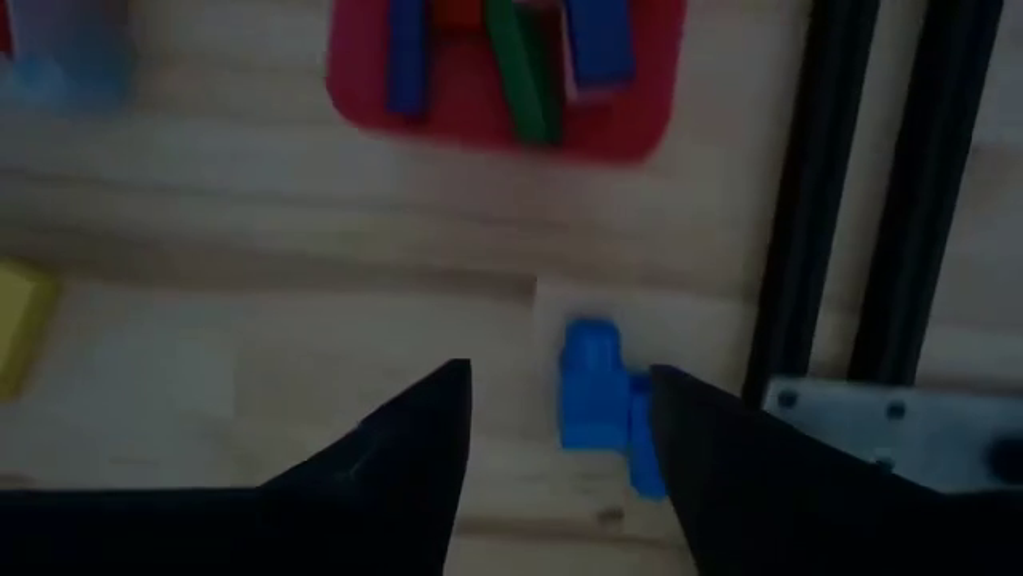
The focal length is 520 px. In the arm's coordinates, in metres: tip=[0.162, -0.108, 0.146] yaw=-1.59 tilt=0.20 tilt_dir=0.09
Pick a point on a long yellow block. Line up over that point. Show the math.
Long yellow block: at (29, 288)
Where the gripper would land: (545, 276)
Offset right in the picture ~ -0.252 m
Offset up in the picture ~ -0.005 m
Picture right, in the arm's axes = (cos(yaw), sin(yaw)) = (cos(-1.59), sin(-1.59)) = (-0.019, -1.000)
Picture up, in the arm's axes = (-sin(yaw), cos(yaw)) = (1.000, -0.019)
Move = offset right * picture right + offset up * picture up = -0.252 * (-0.019, -1.000) + (-0.005) * (1.000, -0.019) = (0.000, 0.252) m
New position = tip + move = (0.162, -0.108) + (0.000, 0.252) = (0.162, 0.144) m
Length of the move = sqrt(0.000**2 + 0.252**2) = 0.252 m
Already lined up (within 0.02 m)? 0.252 >= 0.02, so no
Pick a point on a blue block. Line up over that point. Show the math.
Blue block: at (595, 375)
Where the gripper would land: (545, 276)
Offset right in the picture ~ 0.023 m
Offset up in the picture ~ -0.043 m
Picture right, in the arm's axes = (cos(yaw), sin(yaw)) = (cos(-1.59), sin(-1.59)) = (-0.019, -1.000)
Picture up, in the arm's axes = (-sin(yaw), cos(yaw)) = (1.000, -0.019)
Move = offset right * picture right + offset up * picture up = 0.023 * (-0.019, -1.000) + (-0.043) * (1.000, -0.019) = (-0.043, -0.022) m
New position = tip + move = (0.162, -0.108) + (-0.043, -0.022) = (0.119, -0.130) m
Length of the move = sqrt((-0.043)**2 + (-0.022)**2) = 0.048 m
Already lined up (within 0.02 m)? 0.048 >= 0.02, so no
